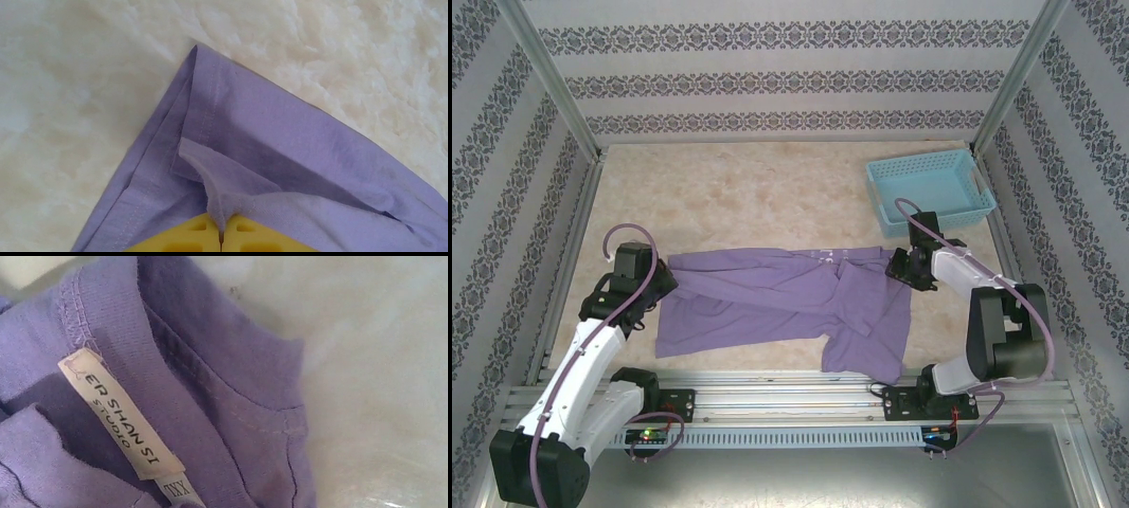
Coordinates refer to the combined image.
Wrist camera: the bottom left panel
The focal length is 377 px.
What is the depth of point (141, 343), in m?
0.084
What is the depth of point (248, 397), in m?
0.091
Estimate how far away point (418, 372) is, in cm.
9.4
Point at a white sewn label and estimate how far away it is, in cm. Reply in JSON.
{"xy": [121, 427], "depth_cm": 9.6}
